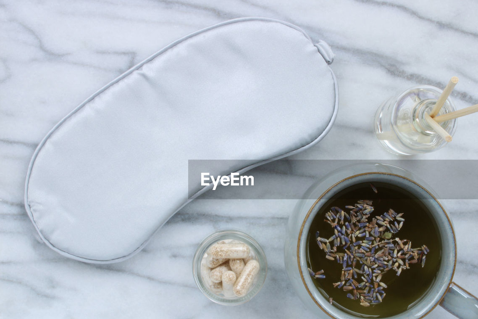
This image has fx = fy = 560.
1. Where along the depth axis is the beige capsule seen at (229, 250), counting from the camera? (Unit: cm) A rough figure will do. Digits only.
33
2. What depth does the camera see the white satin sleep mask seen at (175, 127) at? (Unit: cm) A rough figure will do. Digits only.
34
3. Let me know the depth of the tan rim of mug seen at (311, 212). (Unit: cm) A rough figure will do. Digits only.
28
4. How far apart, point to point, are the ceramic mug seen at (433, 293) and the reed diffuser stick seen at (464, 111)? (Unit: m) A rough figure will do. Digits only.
0.10
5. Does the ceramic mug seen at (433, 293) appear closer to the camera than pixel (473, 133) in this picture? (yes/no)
yes
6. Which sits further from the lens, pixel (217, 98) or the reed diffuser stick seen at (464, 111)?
pixel (217, 98)
